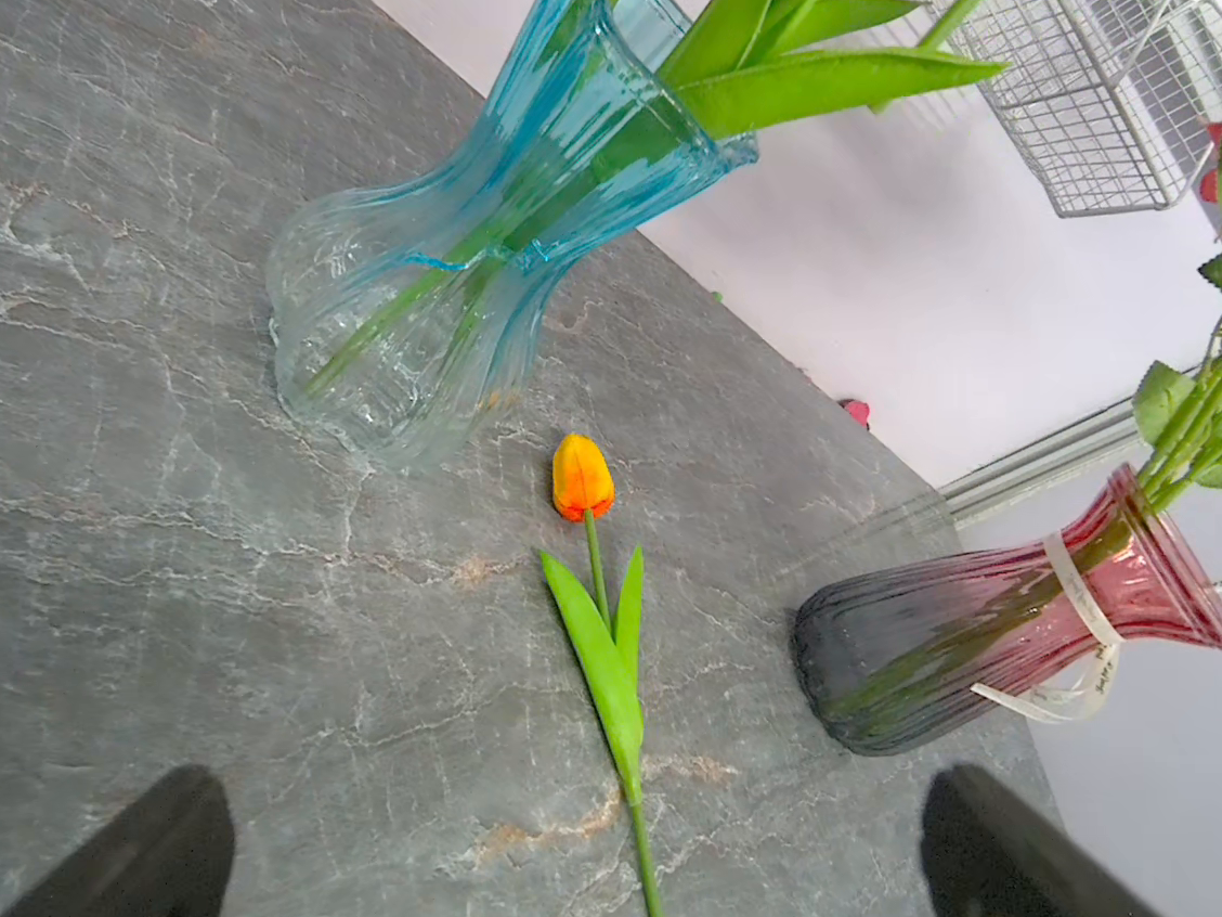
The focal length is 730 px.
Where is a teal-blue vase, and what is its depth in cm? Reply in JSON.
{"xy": [414, 275], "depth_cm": 26.3}
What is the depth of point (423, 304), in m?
0.268
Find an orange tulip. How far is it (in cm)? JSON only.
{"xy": [580, 461], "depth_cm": 38.5}
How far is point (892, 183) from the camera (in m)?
0.647
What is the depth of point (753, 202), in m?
0.660
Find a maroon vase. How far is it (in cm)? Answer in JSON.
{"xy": [919, 632], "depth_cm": 44.3}
